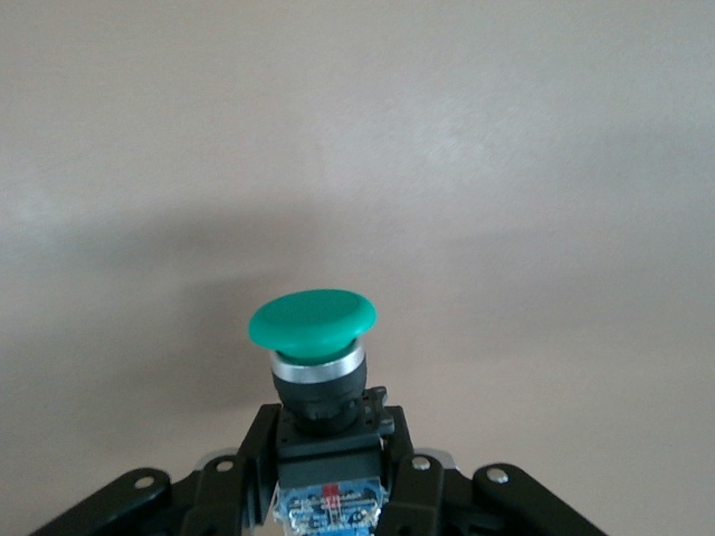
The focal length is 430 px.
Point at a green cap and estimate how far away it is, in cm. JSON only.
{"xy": [308, 324], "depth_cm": 12.8}
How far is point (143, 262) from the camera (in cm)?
26.0
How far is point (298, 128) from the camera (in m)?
0.252
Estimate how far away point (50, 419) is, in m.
0.274
